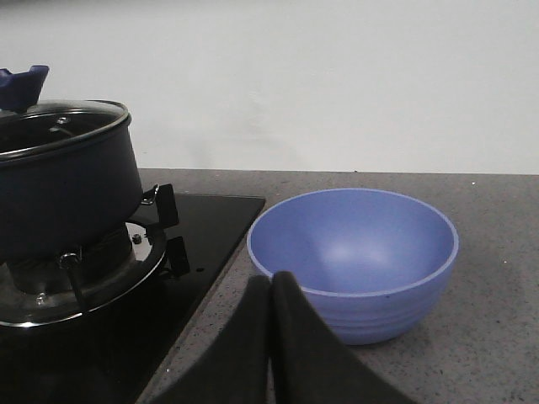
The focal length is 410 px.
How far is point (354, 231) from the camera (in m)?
0.364
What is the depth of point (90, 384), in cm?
28.3
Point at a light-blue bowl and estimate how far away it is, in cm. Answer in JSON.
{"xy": [369, 254], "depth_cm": 36.1}
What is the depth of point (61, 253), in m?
0.328
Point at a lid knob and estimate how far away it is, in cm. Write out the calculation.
Pixel: (19, 87)
Edges: (24, 72), (24, 111)
Size in the image = 111 - 72 = 39 px
Physical size: about 3.4 cm
Distance = focal length * physical size / size in the image = 410 * 3.4 / 39 = 35.7 cm
